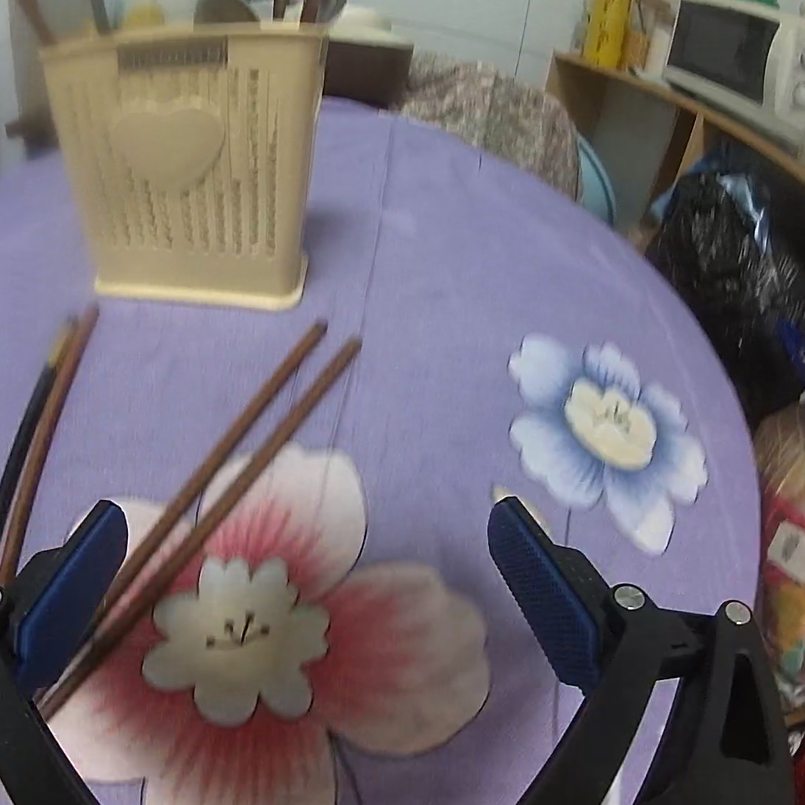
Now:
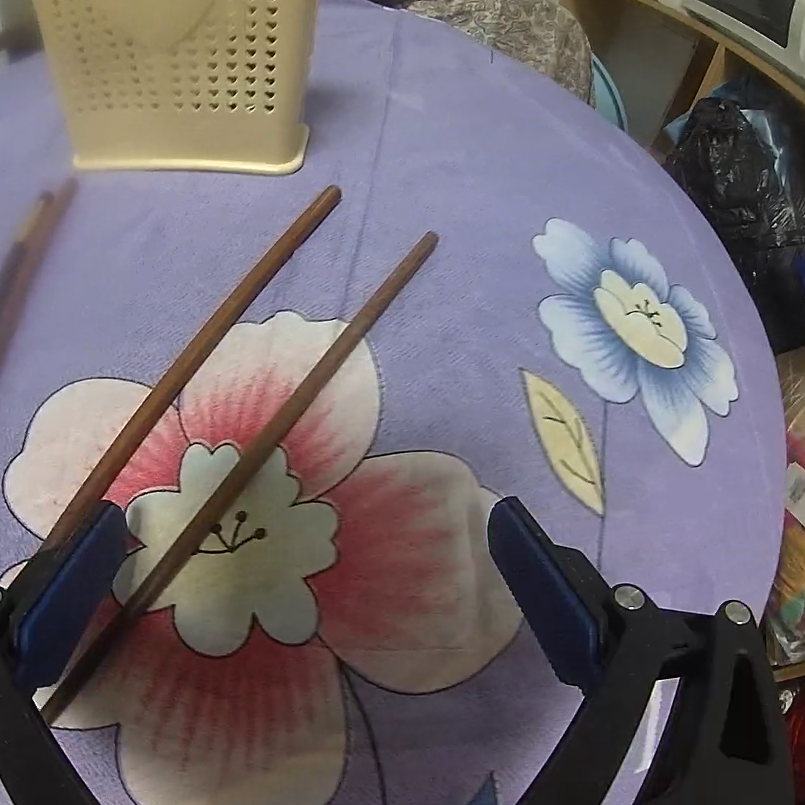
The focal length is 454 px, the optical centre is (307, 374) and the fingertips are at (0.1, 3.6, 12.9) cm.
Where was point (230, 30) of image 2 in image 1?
[235, 178]
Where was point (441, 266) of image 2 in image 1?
[424, 394]
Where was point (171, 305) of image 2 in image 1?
[187, 436]
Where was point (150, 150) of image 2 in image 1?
[165, 281]
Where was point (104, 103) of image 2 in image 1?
[124, 234]
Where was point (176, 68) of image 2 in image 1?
[188, 210]
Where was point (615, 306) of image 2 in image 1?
[585, 416]
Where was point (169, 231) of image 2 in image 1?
[184, 365]
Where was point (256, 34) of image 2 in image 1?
[259, 182]
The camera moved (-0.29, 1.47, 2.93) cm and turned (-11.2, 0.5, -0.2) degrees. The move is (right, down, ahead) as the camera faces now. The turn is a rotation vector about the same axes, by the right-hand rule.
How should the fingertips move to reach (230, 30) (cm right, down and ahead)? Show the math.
Match in image 1: (235, 178)
Lens distortion: too large to triangulate
Depth by eye ≈ 14.8 cm
Right of the camera ≈ -3.2 cm
Down from the camera ≈ -14.5 cm
From the fingertips = (right, down, depth) - fingertips = (-3.2, -14.5, 14.8) - (0.1, 3.6, 12.9) = (-3.3, -18.1, 1.9) cm
Between the fingers? no
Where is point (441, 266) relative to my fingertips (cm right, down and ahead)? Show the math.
Match in image 1: (424, 394)
Lens distortion: too large to triangulate
Depth by eye ≈ 18.4 cm
Right of the camera ≈ 5.7 cm
Down from the camera ≈ -4.6 cm
From the fingertips = (right, down, depth) - fingertips = (5.7, -4.6, 18.4) - (0.1, 3.6, 12.9) = (5.6, -8.2, 5.5) cm
Between the fingers? no
